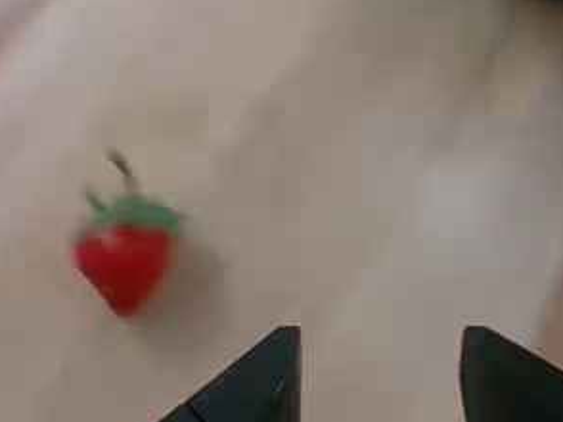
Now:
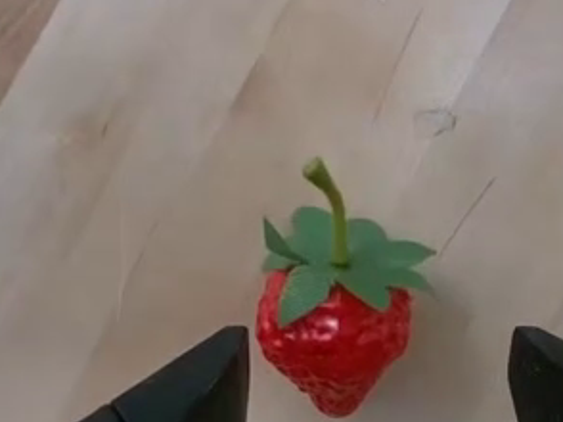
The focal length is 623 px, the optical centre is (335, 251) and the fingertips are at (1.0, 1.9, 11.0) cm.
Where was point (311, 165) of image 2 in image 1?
[111, 152]
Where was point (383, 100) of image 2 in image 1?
[183, 133]
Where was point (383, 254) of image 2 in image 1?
[156, 211]
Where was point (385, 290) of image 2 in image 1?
[152, 230]
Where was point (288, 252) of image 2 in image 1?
[97, 201]
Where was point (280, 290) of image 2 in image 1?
[89, 227]
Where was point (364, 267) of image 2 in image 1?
[141, 215]
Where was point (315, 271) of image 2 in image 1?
[110, 215]
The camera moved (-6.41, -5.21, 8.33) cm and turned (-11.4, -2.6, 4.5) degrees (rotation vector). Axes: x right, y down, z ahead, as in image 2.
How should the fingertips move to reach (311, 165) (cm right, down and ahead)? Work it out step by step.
In image 1: (111, 152)
Lens distortion: small
With the camera's turn undone = (111, 152) rotated by (11.4, 2.6, -4.5) degrees = (120, 40)
Parallax in x = 120 - 311 = -191 px
Pixels from centre = 120 - 335 = -215 px
Depth = (focal length × move right - pixels from centre × move ahead) / parallax = (623 × (-6.41) - (-215) × 8.33) / (-191) = (-3993.43 - (-1790.95)) / (-191) = -2202.48 / (-191) = 11.5 cm
Right of the camera = (x - centre x) × depth / focal length = (311 - 335) × 11.5 / 623 = -0.4 cm
Down from the camera = (y - centre y) × depth / focal length = (165 - 251) × 11.5 / 623 = -1.6 cm
Offset = (right, down, depth) - fingertips = (-0.4, -1.6, 11.5) - (1.0, 1.9, 11.0) = (-1.4, -3.5, 0.5) cm
Between the fingers? no
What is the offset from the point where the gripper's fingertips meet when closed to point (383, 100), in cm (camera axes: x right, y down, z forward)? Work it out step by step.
In image 1: (183, 133)
Lens distortion: small
With the camera's turn undone = (183, 133) rotated by (11.4, 2.6, -4.5) degrees = (191, 12)
Parallax in x = 191 - 383 = -192 px
Pixels from centre = 191 - 335 = -144 px
Depth = (focal length × move right - pixels from centre × move ahead) / parallax = (623 × (-6.41) - (-144) × 8.33) / (-192) = (-3993.43 - (-1199.52)) / (-192) = -2793.91 / (-192) = 14.6 cm
Right of the camera = (x - centre x) × depth / focal length = (383 - 335) × 14.6 / 623 = 1.1 cm
Down from the camera = (y - centre y) × depth / focal length = (100 - 251) × 14.6 / 623 = -3.5 cm
Offset = (right, down, depth) - fingertips = (1.1, -3.5, 14.6) - (1.0, 1.9, 11.0) = (0.1, -5.4, 3.6) cm
Between the fingers? no
